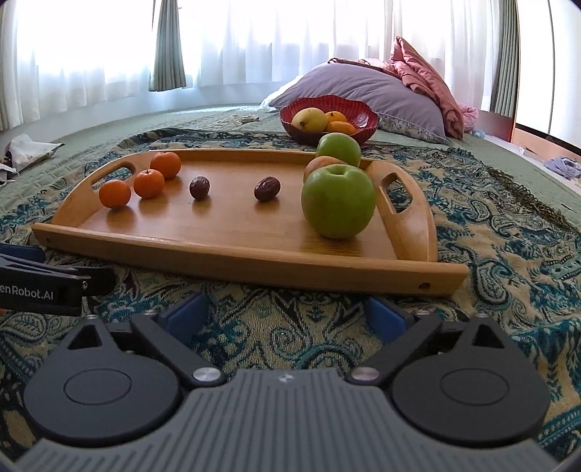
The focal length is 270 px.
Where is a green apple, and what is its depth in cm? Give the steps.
Location: (337, 197)
Opposite edges: (338, 164), (338, 239)
Size in pixels = 239 - 164 = 75 px
Actual size ≈ 5.5 cm
Depth = focal length × actual size / size in pixels = 270 × 5.5 / 75 = 19.8 cm
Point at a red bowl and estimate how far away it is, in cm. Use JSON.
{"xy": [360, 115], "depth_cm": 56.7}
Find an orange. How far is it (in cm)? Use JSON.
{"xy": [113, 192], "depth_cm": 22.9}
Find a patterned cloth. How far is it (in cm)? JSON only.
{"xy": [479, 203], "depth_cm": 28.3}
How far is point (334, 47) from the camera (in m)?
1.307
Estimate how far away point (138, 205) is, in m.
0.255
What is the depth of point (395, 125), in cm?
78.0
